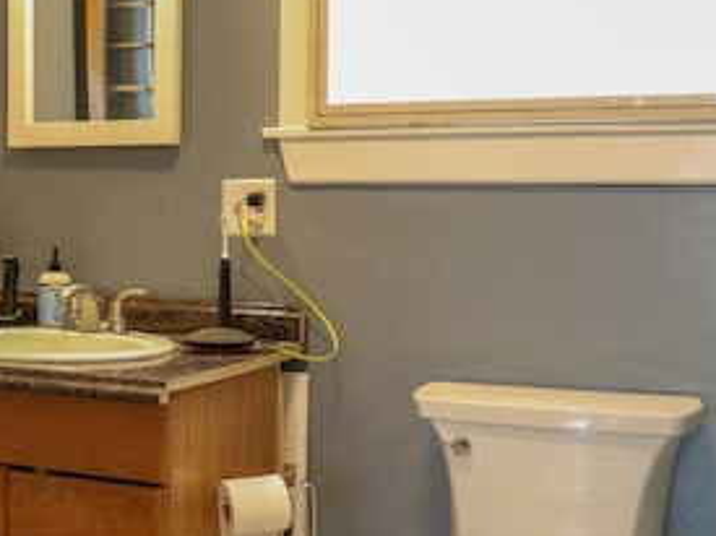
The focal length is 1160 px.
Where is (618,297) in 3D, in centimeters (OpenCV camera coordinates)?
(45, 5, 213)

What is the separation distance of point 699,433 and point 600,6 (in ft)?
2.55

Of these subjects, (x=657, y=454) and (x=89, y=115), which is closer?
(x=657, y=454)

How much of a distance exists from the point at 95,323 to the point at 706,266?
1.17 metres

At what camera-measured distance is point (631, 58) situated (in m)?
2.17

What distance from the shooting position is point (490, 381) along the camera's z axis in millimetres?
2195

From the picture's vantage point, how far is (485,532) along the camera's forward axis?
6.65 feet

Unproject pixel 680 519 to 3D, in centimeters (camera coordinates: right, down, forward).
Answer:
(55, 44, 211)

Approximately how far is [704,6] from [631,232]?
412 millimetres

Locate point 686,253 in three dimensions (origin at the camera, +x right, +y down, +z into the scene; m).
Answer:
(0.56, -0.02, 2.10)

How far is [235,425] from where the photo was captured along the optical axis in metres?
2.08

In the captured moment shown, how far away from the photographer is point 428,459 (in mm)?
2247

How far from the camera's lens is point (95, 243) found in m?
2.47

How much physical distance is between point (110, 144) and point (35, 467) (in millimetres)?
804

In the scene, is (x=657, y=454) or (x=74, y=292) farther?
(x=74, y=292)

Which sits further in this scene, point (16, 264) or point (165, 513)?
point (16, 264)

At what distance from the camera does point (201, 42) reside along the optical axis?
93.4 inches

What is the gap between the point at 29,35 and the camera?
2.49m

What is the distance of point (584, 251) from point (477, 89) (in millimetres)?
372

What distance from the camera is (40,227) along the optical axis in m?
2.52

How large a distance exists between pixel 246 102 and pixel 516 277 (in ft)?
2.10
